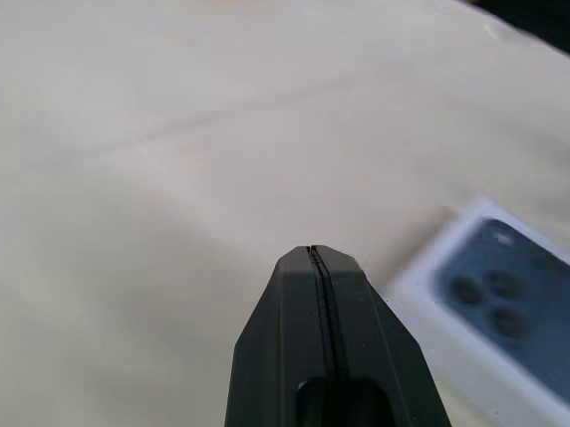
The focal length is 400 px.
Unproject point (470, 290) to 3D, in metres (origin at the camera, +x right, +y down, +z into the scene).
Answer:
(0.086, 0.036, 0.181)

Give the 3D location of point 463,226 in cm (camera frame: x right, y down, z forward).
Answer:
(9.8, 0.7, 21.7)

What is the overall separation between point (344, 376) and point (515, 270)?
172mm

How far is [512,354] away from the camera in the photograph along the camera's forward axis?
167 mm

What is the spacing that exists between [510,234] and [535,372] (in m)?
0.076

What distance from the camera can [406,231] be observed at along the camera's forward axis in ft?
0.704

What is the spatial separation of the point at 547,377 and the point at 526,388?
1.0cm

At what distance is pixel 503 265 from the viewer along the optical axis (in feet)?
0.639

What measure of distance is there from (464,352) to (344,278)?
125 millimetres

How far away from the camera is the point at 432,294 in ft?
0.595

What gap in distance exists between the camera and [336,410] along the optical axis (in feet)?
0.196

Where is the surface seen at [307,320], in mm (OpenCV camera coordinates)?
(4, 18, 64)

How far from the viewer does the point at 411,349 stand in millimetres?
64

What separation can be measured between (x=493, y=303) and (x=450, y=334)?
2.7 centimetres

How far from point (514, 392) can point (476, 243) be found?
73 millimetres

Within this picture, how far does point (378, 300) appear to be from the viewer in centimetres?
7.2

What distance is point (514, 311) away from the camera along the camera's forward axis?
6.98 inches

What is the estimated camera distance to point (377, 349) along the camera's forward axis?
6.1 centimetres
